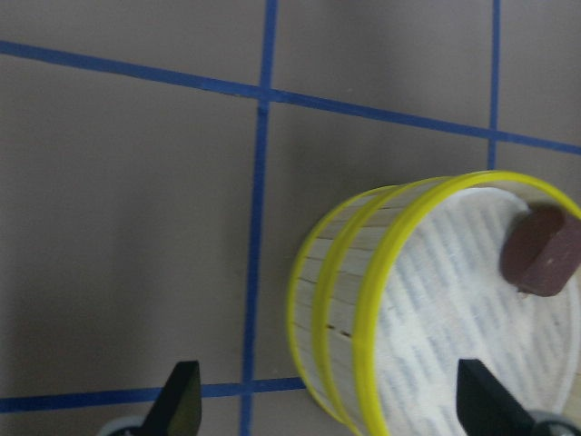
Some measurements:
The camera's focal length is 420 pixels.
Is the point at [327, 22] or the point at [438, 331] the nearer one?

Between the point at [327, 22] and the point at [438, 331], the one that comes first in depth is the point at [438, 331].

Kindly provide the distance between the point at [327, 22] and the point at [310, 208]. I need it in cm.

In the real scene, the point at [327, 22] and the point at [310, 208] are separated by 16.3 centimetres, point to point.

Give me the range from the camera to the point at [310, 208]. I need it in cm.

From the lens, the point at [310, 208] is about 35.9 centimetres away.

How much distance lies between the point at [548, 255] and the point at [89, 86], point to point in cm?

The segment joining the point at [548, 255] and the point at [89, 86] has a length of 34.6 centimetres.

